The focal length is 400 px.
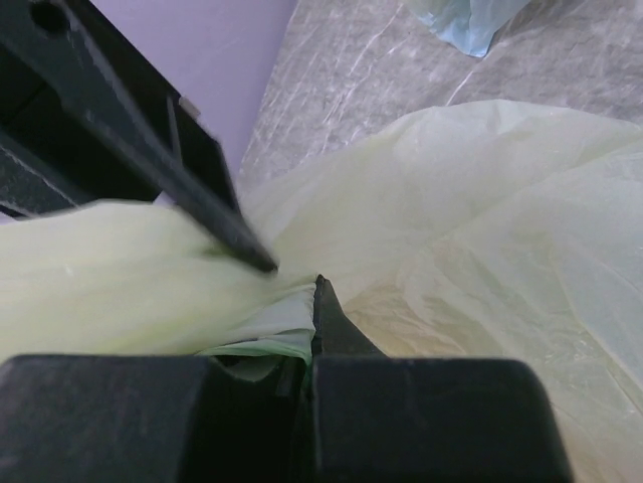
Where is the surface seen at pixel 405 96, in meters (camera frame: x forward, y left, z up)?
(0.313, -0.061, 0.114)

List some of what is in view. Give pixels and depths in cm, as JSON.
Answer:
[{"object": "plastic bag", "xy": [472, 231], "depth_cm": 22.1}]

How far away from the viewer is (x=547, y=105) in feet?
0.70

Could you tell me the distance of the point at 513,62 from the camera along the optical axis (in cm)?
23.4

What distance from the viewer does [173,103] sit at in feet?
0.47

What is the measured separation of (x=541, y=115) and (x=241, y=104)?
48.1cm

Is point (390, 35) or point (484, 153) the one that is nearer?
point (484, 153)

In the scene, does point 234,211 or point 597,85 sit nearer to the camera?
point 234,211

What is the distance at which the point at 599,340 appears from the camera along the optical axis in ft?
0.54

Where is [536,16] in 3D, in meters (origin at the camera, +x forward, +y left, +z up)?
(0.226, -0.120, 0.129)

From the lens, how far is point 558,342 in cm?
17.5

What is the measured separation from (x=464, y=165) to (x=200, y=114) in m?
0.46

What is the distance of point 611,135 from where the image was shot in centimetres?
18.1

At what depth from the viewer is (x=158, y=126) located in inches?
4.96

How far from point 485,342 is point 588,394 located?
4.8cm

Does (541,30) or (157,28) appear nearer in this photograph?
(541,30)

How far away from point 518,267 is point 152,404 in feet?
0.65

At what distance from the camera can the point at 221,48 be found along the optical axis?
1.806ft
